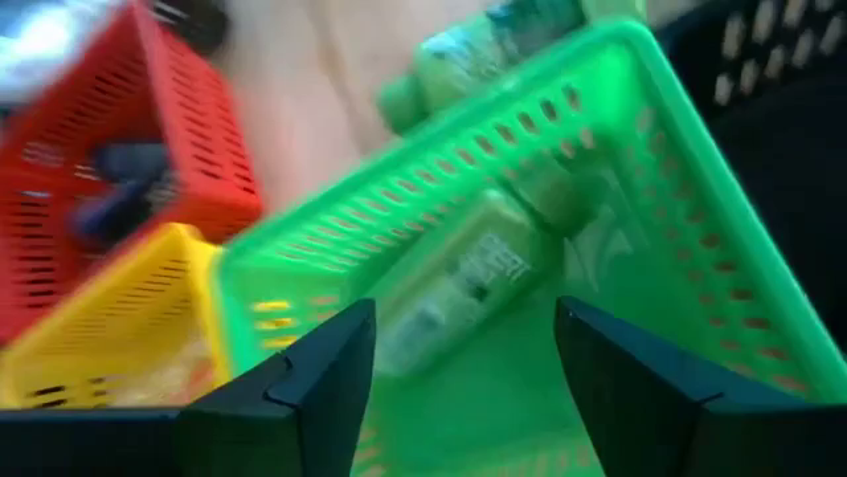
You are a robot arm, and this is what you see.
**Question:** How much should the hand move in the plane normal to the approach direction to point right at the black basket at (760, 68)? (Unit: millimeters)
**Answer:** right: 81, up: 58

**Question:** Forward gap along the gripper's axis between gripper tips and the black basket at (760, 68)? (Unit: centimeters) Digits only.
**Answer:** 3.1

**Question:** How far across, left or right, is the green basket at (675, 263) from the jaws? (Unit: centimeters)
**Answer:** right: 6.4

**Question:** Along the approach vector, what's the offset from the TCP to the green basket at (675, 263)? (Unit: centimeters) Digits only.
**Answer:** 2.4

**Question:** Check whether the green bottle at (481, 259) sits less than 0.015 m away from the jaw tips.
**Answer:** Nope.

